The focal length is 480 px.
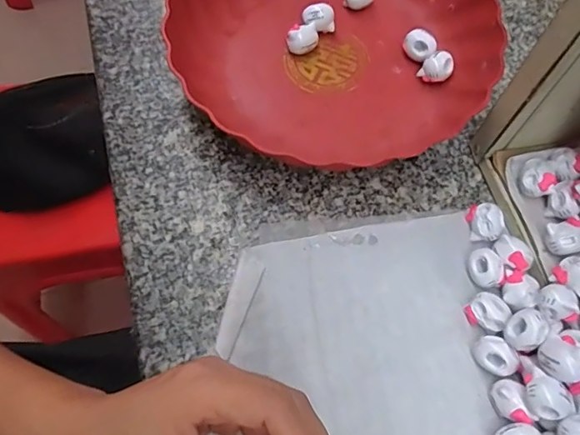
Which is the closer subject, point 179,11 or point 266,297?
point 266,297

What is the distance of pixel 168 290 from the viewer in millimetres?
315

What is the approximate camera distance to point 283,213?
339mm

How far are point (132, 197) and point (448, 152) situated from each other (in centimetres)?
23.6

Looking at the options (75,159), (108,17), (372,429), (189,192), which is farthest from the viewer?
(75,159)

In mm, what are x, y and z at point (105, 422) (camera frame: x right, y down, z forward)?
(-78, 87, 203)

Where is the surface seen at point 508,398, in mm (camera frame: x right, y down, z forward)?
(125, 103, 273)

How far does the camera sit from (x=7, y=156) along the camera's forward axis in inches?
24.23

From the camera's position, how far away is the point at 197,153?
358mm

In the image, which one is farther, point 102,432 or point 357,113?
point 357,113

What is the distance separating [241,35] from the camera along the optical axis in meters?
0.403

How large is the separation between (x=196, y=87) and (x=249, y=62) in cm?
5.6

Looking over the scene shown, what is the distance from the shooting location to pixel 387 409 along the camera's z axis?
0.284 meters

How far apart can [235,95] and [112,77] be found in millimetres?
104

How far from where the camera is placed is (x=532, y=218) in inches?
12.82

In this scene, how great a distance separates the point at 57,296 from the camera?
109.3cm

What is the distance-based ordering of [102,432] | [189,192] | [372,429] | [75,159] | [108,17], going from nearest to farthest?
[102,432] → [372,429] → [189,192] → [108,17] → [75,159]

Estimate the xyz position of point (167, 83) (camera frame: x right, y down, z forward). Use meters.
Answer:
(-0.098, -0.107, 0.383)

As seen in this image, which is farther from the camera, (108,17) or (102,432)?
(108,17)

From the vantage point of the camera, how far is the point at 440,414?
11.22 inches

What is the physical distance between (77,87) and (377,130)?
0.413 metres

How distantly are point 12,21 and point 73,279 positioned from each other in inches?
53.49

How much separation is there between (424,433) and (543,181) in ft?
0.581
